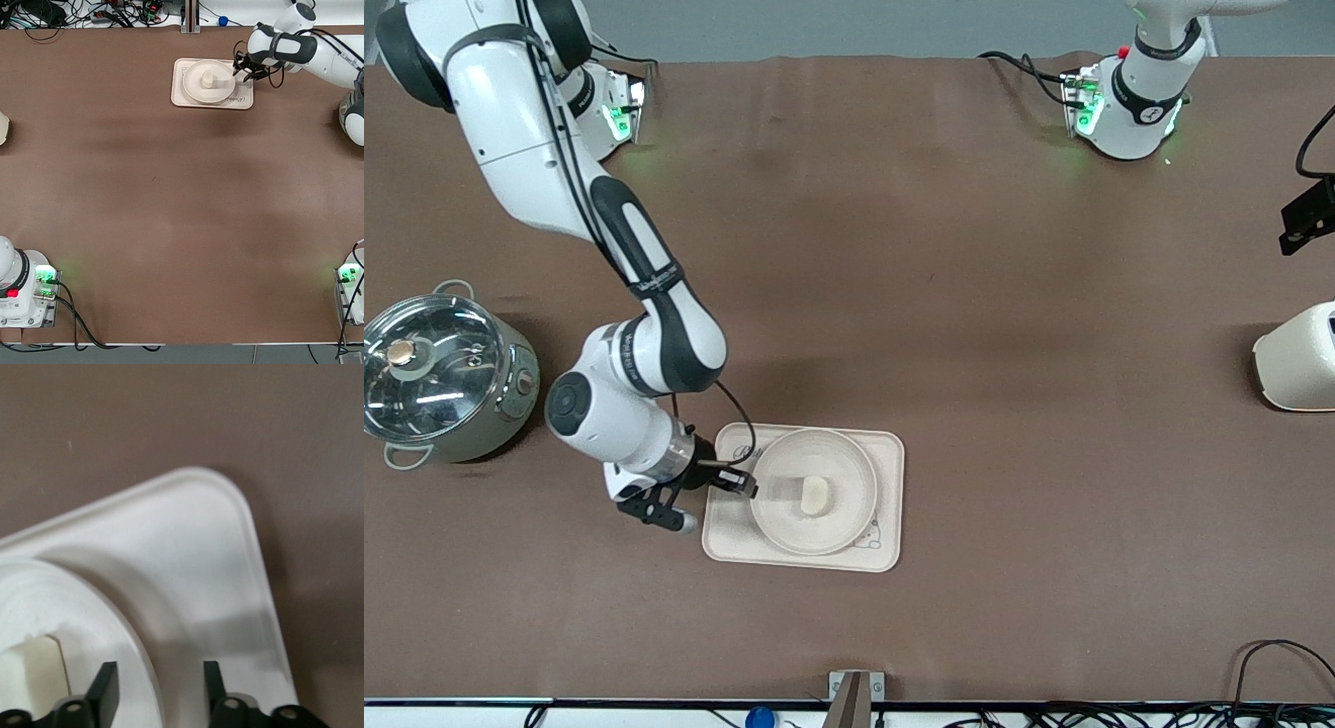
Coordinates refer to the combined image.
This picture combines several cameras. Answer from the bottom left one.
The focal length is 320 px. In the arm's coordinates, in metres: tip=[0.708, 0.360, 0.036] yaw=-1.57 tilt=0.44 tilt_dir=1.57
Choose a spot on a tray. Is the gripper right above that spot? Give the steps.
Tray: at (195, 553)
Where the gripper would land: (186, 653)
Offset right in the picture ≈ 0.007 m
Offset up in the picture ≈ 0.062 m
Picture right, in the arm's axes = (cos(yaw), sin(yaw)) = (cos(-1.57), sin(-1.57)) = (0.001, -1.000)
Picture up, in the arm's axes = (-sin(yaw), cos(yaw)) = (1.000, 0.001)
Move = offset right × picture right + offset up × picture up = 0.007 × (0.001, -1.000) + 0.062 × (1.000, 0.001) = (0.062, -0.007) m
Goal = tip + move = (0.708, 0.360) + (0.062, -0.007) = (0.770, 0.353) m
Length of the move = √(0.062² + (-0.007)²) = 0.062 m
Lined up (within 0.02 m)? 0.062 ≥ 0.02, so no
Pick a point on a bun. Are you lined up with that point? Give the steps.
Bun: at (27, 671)
Where the gripper would land: (186, 653)
Offset right in the picture ≈ -0.107 m
Offset up in the picture ≈ -0.020 m
Picture right, in the arm's axes = (cos(yaw), sin(yaw)) = (cos(-1.57), sin(-1.57)) = (0.001, -1.000)
Picture up, in the arm's axes = (-sin(yaw), cos(yaw)) = (1.000, 0.001)
Move = offset right × picture right + offset up × picture up = -0.107 × (0.001, -1.000) + (-0.020) × (1.000, 0.001) = (-0.020, 0.107) m
Goal = tip + move = (0.708, 0.360) + (-0.020, 0.107) = (0.688, 0.467) m
Length of the move = √((-0.020)² + 0.107²) = 0.109 m
Lined up (within 0.02 m)? 0.109 ≥ 0.02, so no
